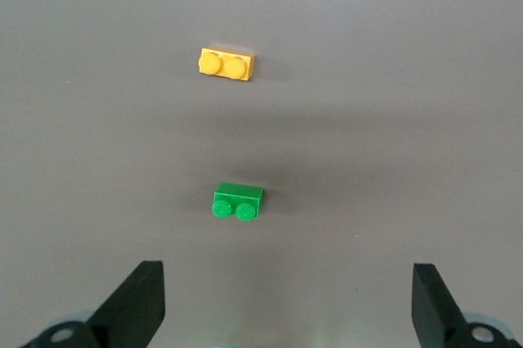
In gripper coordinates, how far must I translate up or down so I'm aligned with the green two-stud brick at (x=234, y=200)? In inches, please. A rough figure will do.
It's 4 inches down in the gripper's frame.
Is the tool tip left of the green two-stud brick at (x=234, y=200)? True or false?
false
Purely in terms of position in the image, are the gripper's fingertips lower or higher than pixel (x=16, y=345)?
The gripper's fingertips are higher in the image.
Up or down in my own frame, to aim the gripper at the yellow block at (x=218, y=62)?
It's up in the gripper's frame.
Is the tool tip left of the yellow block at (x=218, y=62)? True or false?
false
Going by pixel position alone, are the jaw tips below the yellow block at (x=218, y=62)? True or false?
True.
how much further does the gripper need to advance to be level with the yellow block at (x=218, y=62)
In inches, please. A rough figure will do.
15 inches along the approach axis.
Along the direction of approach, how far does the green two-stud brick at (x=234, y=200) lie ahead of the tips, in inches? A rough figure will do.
16 inches forward.
